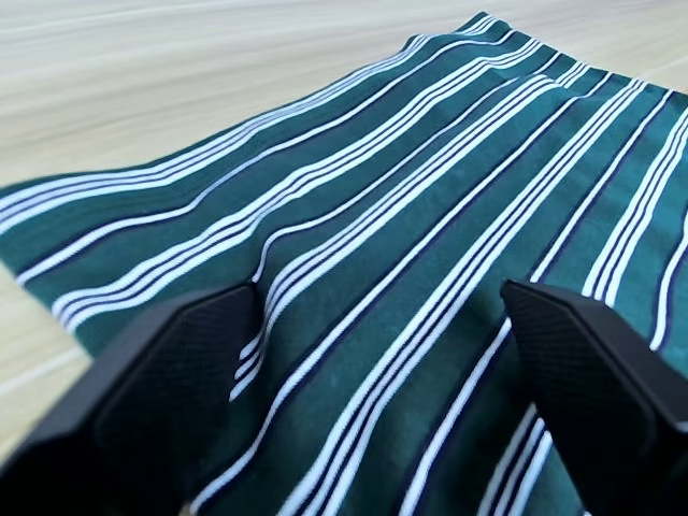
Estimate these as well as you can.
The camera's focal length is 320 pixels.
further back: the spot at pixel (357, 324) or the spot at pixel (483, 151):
the spot at pixel (483, 151)
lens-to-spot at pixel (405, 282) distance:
10.8 cm
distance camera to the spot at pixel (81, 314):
9.4 cm
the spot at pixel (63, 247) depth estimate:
10.1 cm
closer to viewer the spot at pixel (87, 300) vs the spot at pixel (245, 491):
the spot at pixel (245, 491)
